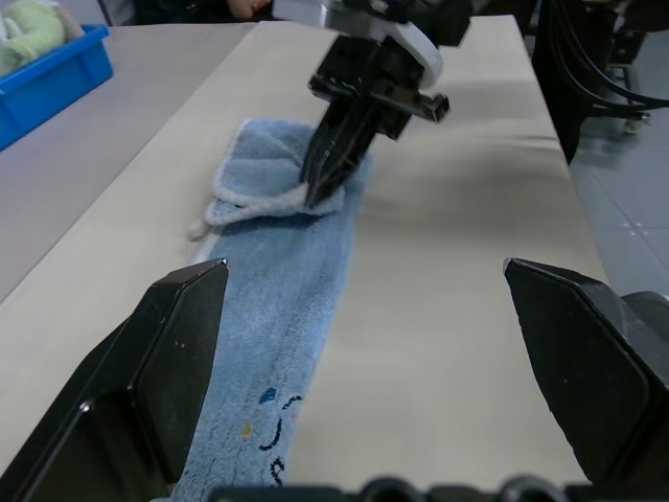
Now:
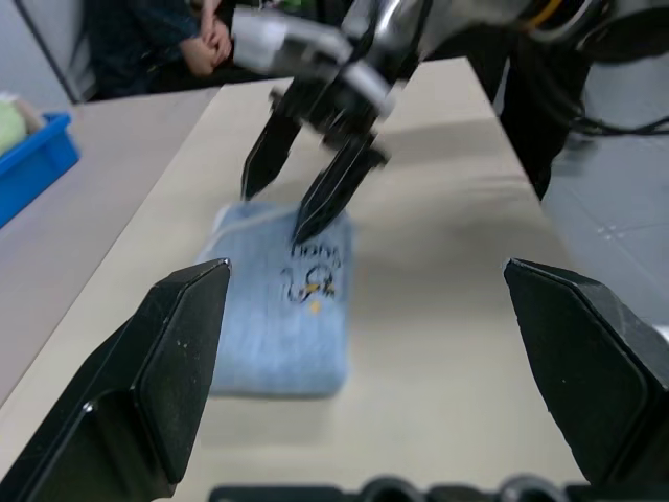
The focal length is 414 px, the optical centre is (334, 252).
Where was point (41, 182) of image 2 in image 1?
[73, 92]
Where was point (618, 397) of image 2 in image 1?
on the gripper
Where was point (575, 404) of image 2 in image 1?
on the gripper
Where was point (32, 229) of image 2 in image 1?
[62, 136]
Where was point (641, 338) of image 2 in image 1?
on the gripper
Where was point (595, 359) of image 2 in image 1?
on the gripper
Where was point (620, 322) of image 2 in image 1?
on the gripper
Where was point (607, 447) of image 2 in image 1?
on the gripper
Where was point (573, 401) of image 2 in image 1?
on the gripper
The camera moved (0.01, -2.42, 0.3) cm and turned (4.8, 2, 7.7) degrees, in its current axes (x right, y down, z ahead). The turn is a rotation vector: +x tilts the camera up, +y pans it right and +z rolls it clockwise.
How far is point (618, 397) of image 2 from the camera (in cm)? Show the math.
In image 1: it moves with the camera, so can't triangulate
Estimated depth ≈ 6.4 cm
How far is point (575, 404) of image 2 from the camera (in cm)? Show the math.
In image 1: it moves with the camera, so can't triangulate
Estimated depth ≈ 7.5 cm
